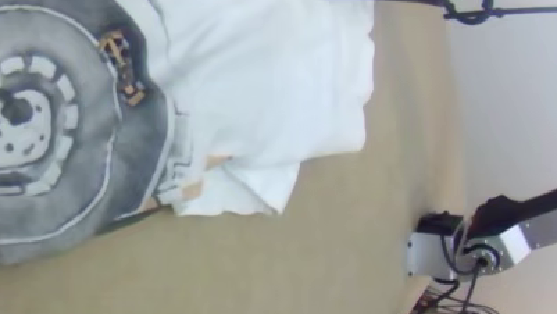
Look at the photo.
Prompt: Depth ordering question: the spot at pixel (368, 196) in front of the spot at pixel (346, 40) relative to the camera?
Response: no

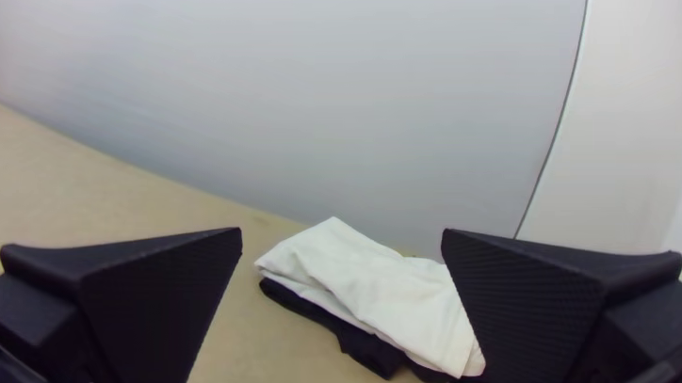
Prompt: Depth ordering question: the spot at pixel (323, 154) in front of the spot at pixel (427, 333) relative to the camera?
Response: no

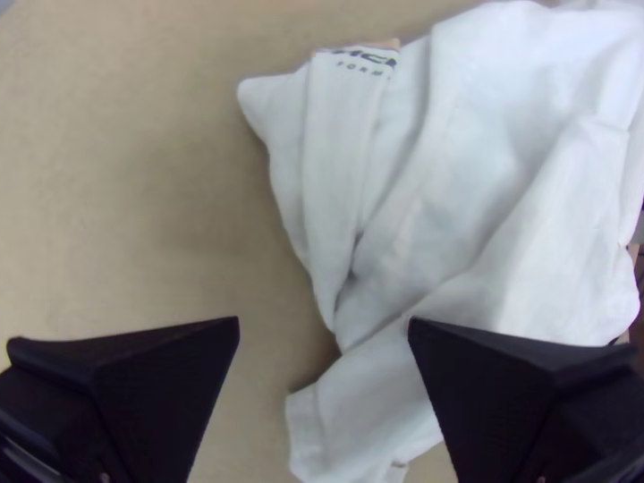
Prompt: Depth ordering question: the spot at pixel (119, 166) in front of the spot at pixel (441, 298) relative to the camera?
Response: no

